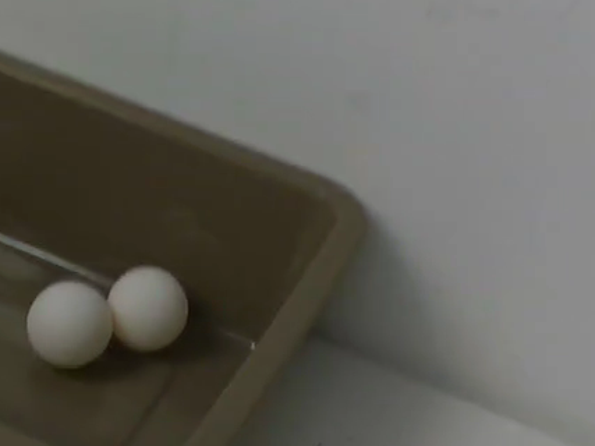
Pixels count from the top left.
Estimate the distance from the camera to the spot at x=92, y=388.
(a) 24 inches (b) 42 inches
(a) 24 inches
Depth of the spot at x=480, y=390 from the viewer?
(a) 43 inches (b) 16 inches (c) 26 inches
(c) 26 inches
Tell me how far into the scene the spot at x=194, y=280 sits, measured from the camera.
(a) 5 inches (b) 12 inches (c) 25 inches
(c) 25 inches
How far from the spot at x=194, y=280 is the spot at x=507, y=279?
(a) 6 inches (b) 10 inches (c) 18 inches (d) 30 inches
(a) 6 inches
